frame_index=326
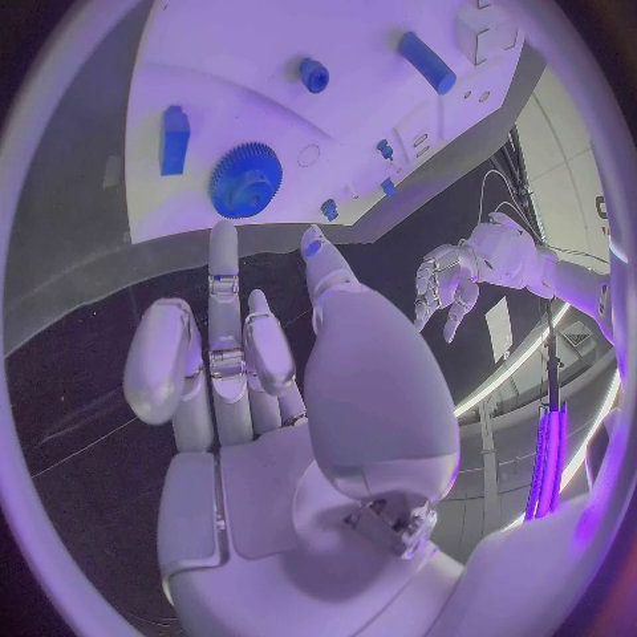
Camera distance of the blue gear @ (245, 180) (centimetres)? It's about 11.1 cm away.
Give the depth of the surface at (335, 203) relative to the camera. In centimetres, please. 23.9 cm from the camera.
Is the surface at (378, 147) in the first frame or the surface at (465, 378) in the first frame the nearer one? That's the surface at (378, 147) in the first frame.
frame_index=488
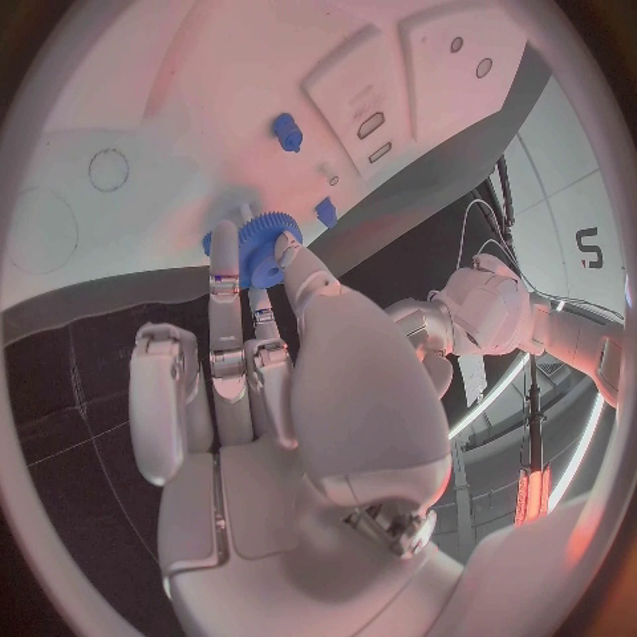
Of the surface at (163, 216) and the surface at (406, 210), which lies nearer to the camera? The surface at (163, 216), by the look of it.
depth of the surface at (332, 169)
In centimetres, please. Looks like 13.7 cm.
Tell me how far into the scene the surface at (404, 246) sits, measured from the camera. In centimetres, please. It's roughly 63.1 cm from the lens.
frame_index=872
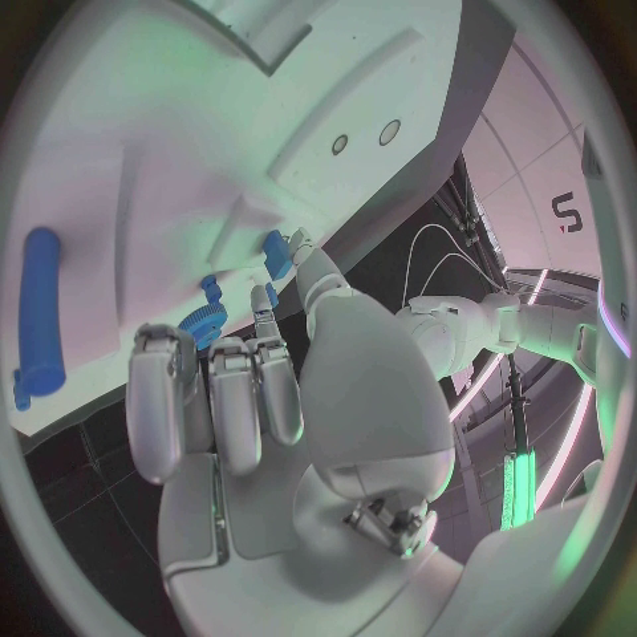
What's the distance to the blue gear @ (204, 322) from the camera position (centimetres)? Depth: 16.1 cm.
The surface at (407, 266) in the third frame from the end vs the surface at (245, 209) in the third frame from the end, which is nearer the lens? Should be the surface at (245, 209) in the third frame from the end.
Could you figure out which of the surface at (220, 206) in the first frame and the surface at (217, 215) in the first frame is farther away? The surface at (217, 215) in the first frame.
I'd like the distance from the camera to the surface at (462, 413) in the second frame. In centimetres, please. Estimated at 83.9 cm.
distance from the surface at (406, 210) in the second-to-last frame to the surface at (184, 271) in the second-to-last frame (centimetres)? It comes to 42.4 cm.
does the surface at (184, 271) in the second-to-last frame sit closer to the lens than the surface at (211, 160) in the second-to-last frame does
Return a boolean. False
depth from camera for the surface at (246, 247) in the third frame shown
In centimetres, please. Estimated at 12.6 cm.
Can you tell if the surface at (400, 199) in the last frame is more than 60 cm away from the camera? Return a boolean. False
